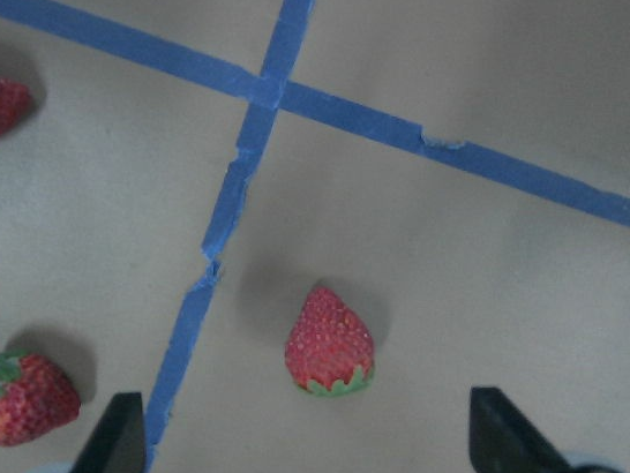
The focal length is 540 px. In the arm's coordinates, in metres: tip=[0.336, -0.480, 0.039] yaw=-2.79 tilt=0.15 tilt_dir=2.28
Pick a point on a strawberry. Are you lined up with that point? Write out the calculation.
Strawberry: at (21, 397)
Spot straight below the gripper: (296, 367)
Offset right in the picture ≈ -0.092 m
Offset up in the picture ≈ -0.007 m
Picture right, in the arm's axes = (cos(yaw), sin(yaw)) = (cos(-2.79), sin(-2.79)) = (-0.939, -0.344)
Picture up, in the arm's axes = (-sin(yaw), cos(yaw)) = (0.344, -0.939)
Move = offset right × picture right + offset up × picture up = -0.092 × (-0.939, -0.344) + (-0.007) × (0.344, -0.939) = (0.084, 0.038) m
Target = tip + move = (0.336, -0.480) + (0.084, 0.038) = (0.420, -0.442) m
Distance to move = √(0.084² + 0.038²) = 0.092 m
Lined up (within 0.02 m)? 0.092 ≥ 0.02, so no
